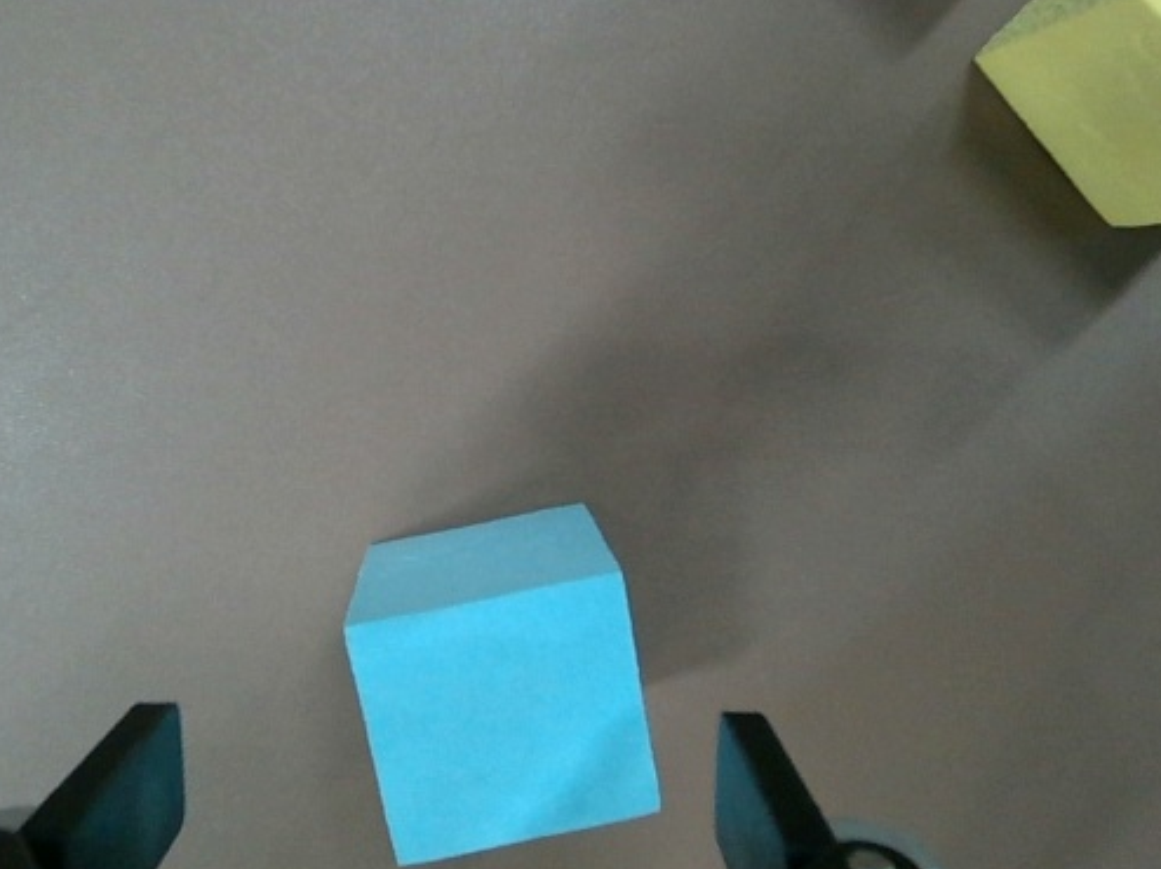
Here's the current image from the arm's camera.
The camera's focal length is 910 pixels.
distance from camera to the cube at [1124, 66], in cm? 20.4
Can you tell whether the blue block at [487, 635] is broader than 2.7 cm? yep
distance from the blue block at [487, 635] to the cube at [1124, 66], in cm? 19.1
